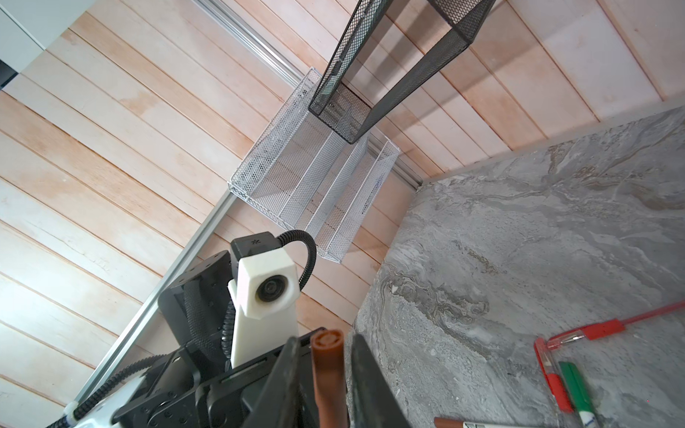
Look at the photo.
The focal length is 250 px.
Operator: Tell me the distance from the viewpoint to point x=316, y=55. Tell me briefly.
Robot: The camera is 60.8 centimeters from point x=316, y=55.
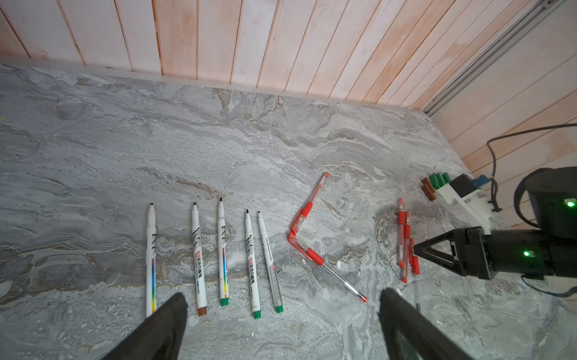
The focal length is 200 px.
Operator: Tell me the distance from the viewpoint to point x=480, y=110. Tell me briefly.
Robot: The camera is 66.9 centimeters from point x=480, y=110.
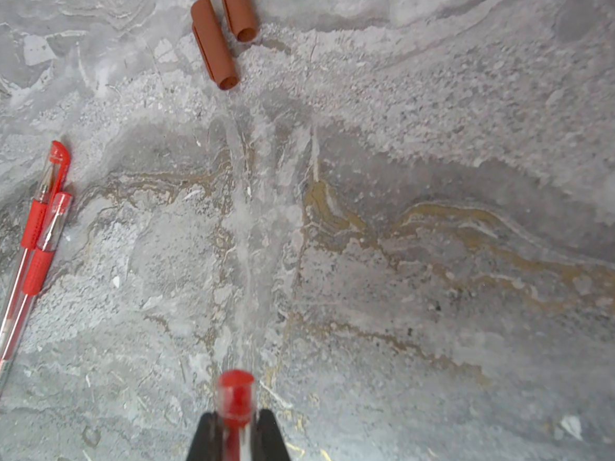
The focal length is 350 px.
Operator: Tell me the distance from the viewpoint to point x=148, y=300. Tell me briefly.
Robot: The camera is 17.4 centimeters from point x=148, y=300.
